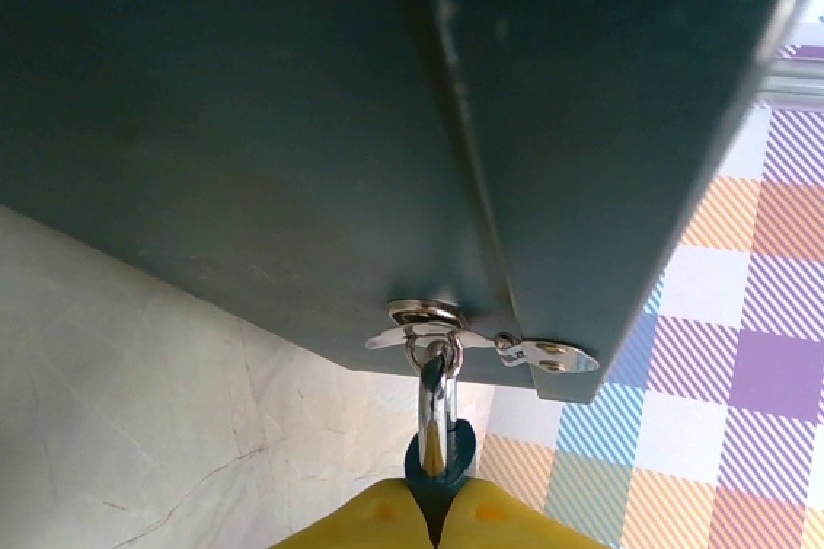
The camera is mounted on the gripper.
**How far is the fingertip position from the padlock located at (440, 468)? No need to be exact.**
roughly 1 centimeter

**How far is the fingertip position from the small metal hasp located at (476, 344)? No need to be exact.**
roughly 3 centimeters

